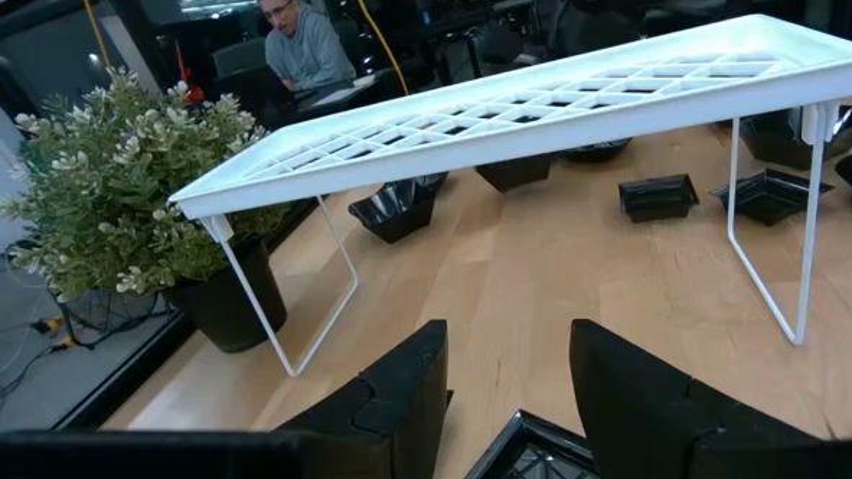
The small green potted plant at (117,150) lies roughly 11.7 inches from the fingertips.
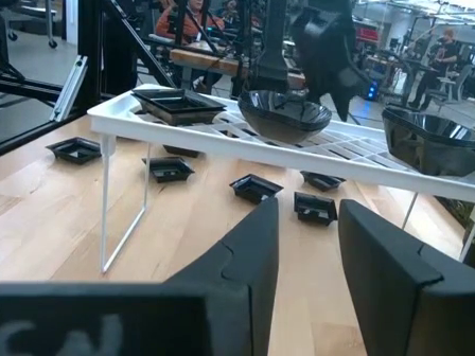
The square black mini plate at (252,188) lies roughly 15.1 inches from the fingertips.
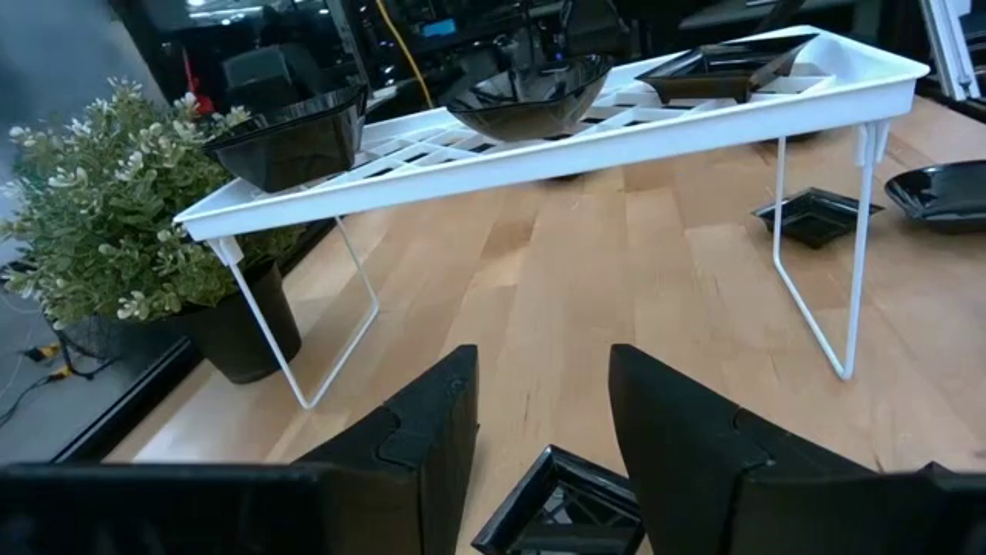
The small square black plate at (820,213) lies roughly 13.7 inches from the fingertips.
